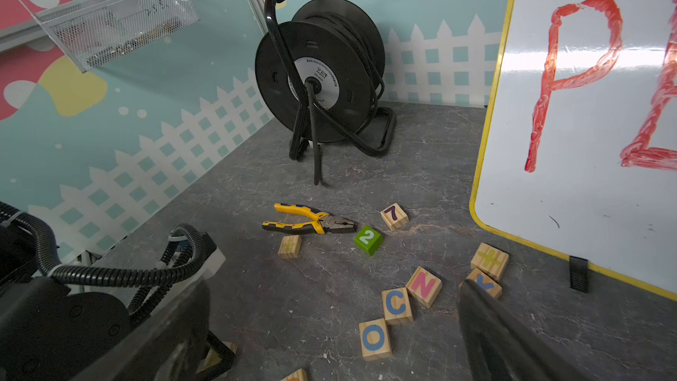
Question: distance left right from fingers to the pliers at <313, 214>?
Answer: Best guess: 3.8 centimeters to the left.

Question: lateral offset of the whiteboard at <588, 210> from the gripper fingers?
Answer: Just about 24.6 centimeters to the right.

Question: If the end effector travels 8 centimeters straight along where it's pointed, does it stop short of the whiteboard at <588, 210>? True or false?
Answer: true

Question: How deep is the pliers at <313, 214> relative to the fingertips, in the gripper's pointing direction?
Answer: The pliers at <313, 214>: 29.0 centimeters.

